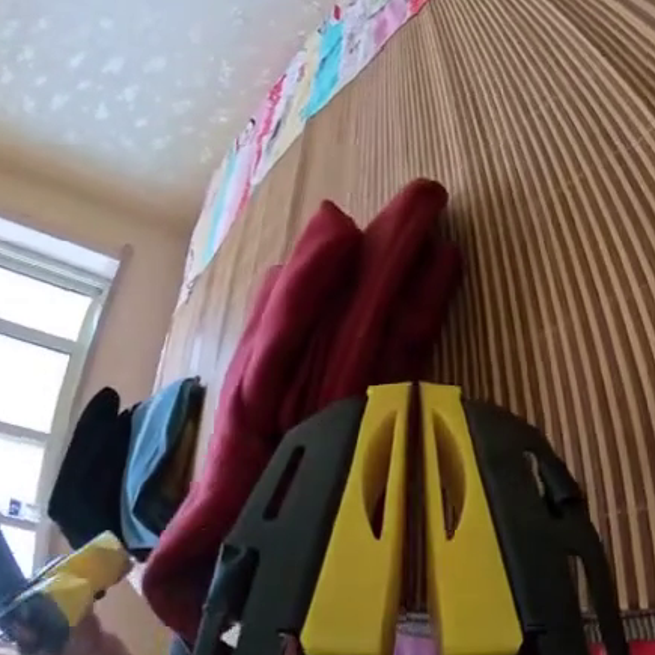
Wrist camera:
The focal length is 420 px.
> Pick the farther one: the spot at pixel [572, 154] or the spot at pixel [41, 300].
the spot at pixel [41, 300]
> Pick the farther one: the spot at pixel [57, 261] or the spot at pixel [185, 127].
the spot at pixel [57, 261]
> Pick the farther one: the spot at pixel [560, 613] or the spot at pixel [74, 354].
the spot at pixel [74, 354]
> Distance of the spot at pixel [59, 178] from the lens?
1.77 m
